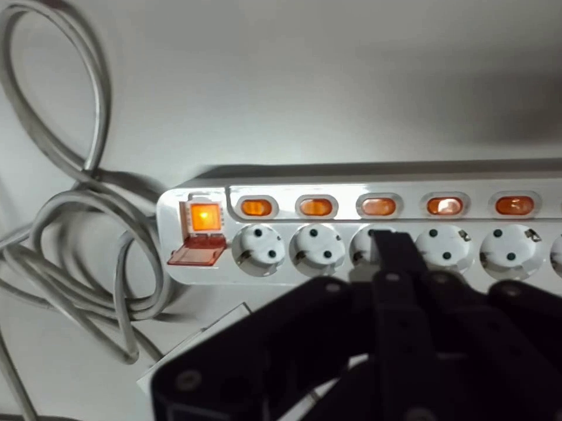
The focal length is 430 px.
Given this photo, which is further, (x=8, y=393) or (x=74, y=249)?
(x=8, y=393)

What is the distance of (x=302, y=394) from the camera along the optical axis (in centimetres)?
11.3

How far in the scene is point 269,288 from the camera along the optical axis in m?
0.354

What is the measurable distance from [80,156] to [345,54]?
23.0cm

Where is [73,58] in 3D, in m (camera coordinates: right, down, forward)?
(-0.159, -0.117, 0.346)

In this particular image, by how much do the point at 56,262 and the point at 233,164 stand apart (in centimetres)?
19.4

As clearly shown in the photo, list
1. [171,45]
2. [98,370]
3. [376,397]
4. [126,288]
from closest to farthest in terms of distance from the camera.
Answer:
[376,397] → [171,45] → [126,288] → [98,370]

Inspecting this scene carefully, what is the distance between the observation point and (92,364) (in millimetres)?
422

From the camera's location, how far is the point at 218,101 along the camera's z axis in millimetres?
326

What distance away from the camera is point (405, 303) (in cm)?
10.9

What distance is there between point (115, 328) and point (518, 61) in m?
0.384

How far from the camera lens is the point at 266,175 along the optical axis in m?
0.332

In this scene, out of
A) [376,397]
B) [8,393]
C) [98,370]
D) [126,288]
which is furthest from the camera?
[8,393]

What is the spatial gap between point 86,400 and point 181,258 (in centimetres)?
23.4

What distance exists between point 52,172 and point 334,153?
23.8 cm

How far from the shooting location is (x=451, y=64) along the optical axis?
28.0 cm

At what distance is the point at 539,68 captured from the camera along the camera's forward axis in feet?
0.880

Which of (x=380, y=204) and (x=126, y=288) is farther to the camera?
(x=126, y=288)

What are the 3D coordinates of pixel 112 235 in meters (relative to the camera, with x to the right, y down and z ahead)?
(-0.143, 0.022, 0.380)

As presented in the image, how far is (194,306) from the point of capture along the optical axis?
0.377 metres

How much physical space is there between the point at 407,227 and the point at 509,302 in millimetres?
168

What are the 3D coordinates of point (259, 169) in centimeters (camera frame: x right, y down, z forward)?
(-1.6, -3.2, 33.2)

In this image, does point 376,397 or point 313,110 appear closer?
point 376,397
